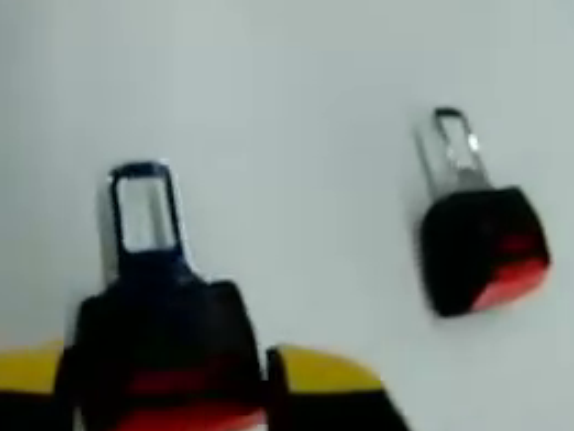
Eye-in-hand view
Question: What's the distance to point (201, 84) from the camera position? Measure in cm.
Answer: about 17.5 centimetres

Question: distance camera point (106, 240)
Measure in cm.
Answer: about 14.3 centimetres

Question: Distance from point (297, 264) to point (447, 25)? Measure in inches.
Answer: about 6.8 inches

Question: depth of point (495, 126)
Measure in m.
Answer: about 0.227 metres

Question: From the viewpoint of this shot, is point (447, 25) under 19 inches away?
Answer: yes

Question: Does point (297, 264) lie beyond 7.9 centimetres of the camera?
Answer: yes

